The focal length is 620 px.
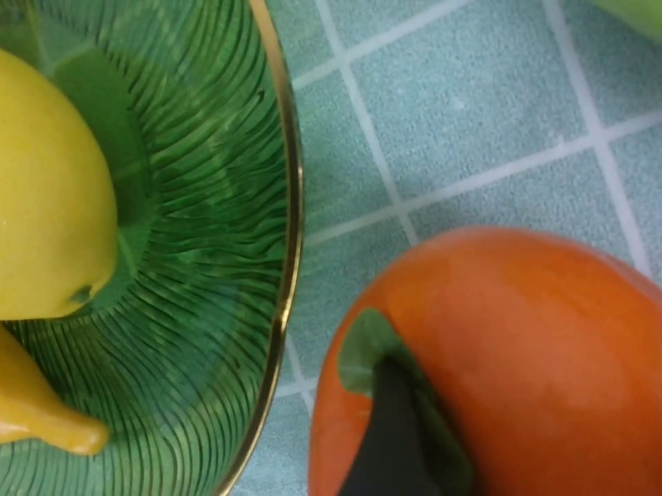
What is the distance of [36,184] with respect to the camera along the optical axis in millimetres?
159

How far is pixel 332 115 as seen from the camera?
0.546ft

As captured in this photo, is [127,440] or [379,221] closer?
[379,221]

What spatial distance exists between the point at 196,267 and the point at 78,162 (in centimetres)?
4.8

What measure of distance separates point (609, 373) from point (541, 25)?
3.38 inches

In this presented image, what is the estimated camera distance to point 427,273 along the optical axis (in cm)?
10.9

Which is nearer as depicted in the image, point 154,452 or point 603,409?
point 603,409

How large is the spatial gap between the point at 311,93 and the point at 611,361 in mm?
108

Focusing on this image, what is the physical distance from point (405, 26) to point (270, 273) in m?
0.072

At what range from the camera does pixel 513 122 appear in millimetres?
147

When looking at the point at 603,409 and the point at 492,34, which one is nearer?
the point at 603,409

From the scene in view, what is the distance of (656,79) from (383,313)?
0.253 feet

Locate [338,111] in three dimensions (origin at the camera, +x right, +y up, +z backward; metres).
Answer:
(0.002, 0.036, -0.165)

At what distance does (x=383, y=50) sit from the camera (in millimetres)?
157

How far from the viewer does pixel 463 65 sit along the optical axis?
14.9 centimetres

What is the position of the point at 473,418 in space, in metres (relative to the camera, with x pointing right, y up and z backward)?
(0.021, -0.025, -0.093)

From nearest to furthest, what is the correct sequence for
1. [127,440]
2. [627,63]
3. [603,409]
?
[603,409]
[627,63]
[127,440]

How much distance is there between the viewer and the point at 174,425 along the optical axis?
201mm

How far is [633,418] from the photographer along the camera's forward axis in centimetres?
8.4

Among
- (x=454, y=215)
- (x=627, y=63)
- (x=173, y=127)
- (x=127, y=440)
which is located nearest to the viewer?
(x=627, y=63)

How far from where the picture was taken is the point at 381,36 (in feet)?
0.513

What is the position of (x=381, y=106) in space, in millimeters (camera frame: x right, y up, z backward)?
(13, 36, -160)

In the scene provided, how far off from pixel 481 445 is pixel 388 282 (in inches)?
1.41
